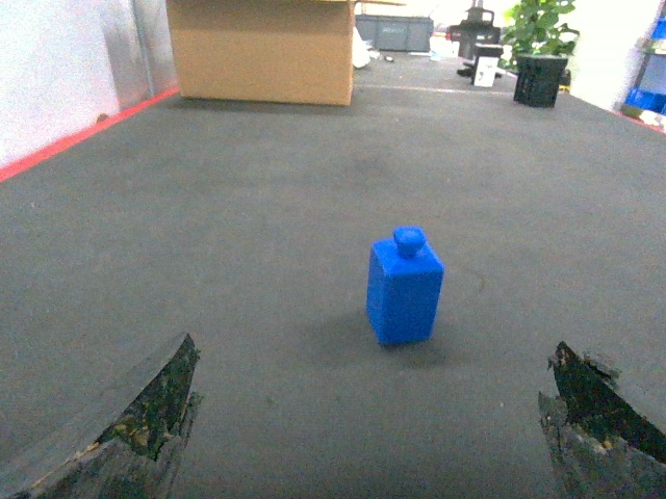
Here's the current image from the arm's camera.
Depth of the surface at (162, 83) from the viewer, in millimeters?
Roughly 1240 millimeters from the viewpoint.
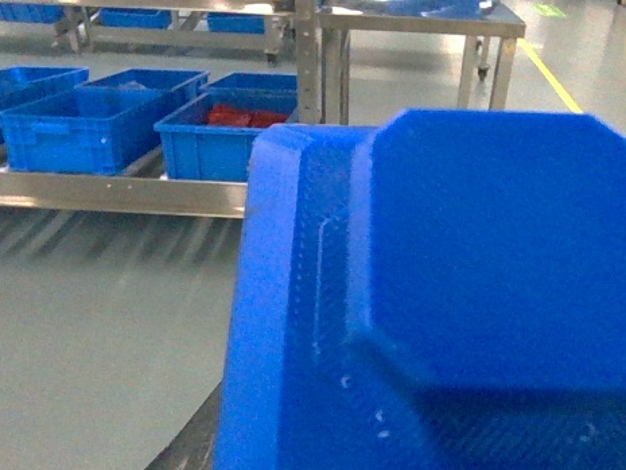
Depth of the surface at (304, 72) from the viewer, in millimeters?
Roughly 1415 millimeters from the viewpoint.
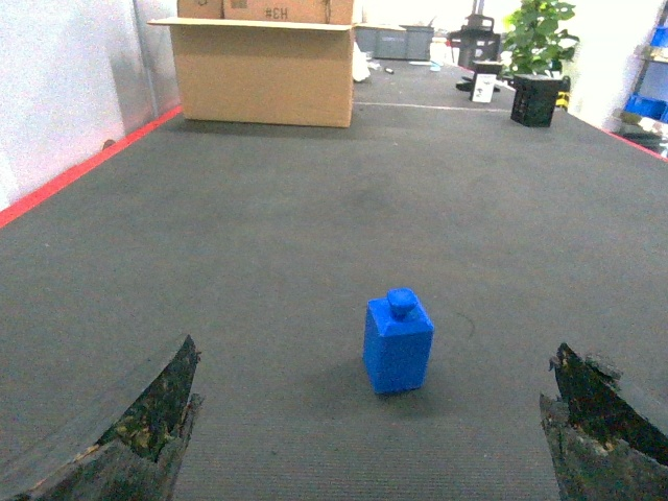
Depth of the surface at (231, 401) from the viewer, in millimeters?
Roughly 353 millimeters from the viewpoint.
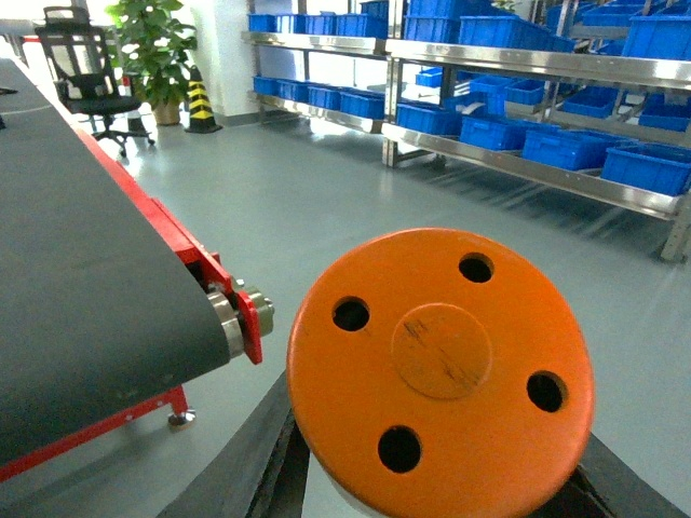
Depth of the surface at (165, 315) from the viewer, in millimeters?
Roughly 474 millimeters from the viewpoint.
